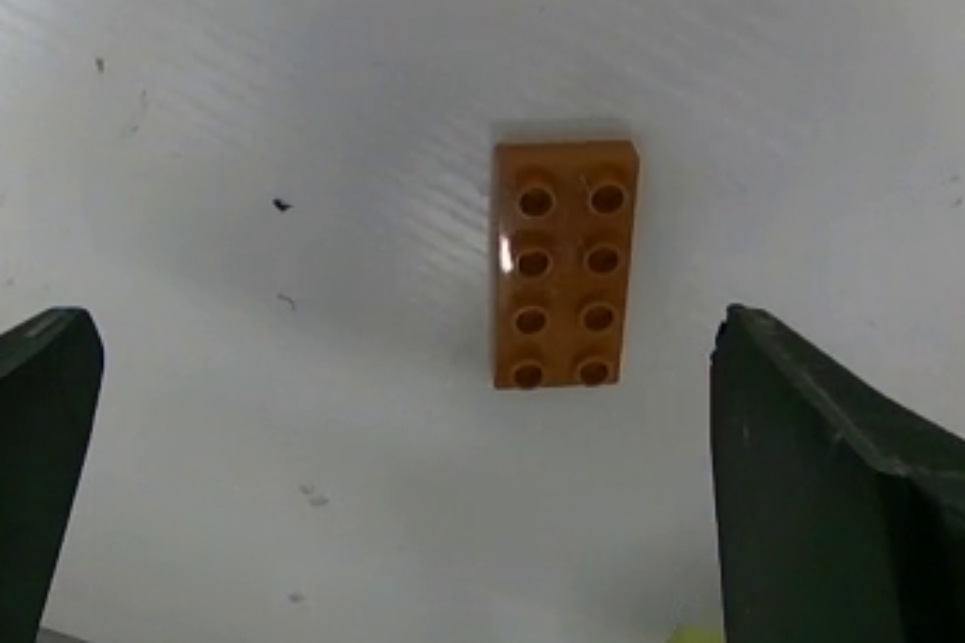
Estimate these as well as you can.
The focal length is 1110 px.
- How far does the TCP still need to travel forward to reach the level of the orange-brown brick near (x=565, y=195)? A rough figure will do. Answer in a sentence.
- The fingertips would come level with the orange-brown brick near (x=565, y=195) after a forward move of 8 cm.
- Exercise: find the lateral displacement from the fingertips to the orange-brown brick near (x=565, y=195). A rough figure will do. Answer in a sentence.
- The left/right gap between the gripper fingers and the orange-brown brick near (x=565, y=195) measures 4 cm to the right.
